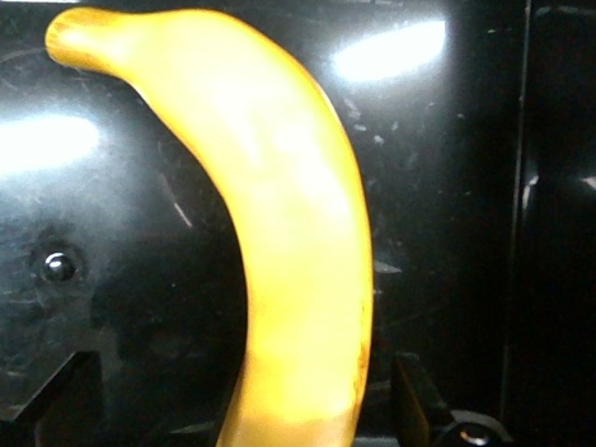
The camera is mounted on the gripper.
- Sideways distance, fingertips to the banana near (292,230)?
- right: 0.6 inches
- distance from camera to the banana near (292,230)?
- ~4.7 inches
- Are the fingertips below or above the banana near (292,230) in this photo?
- below
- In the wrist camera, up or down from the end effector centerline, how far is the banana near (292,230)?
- up: 2.3 inches
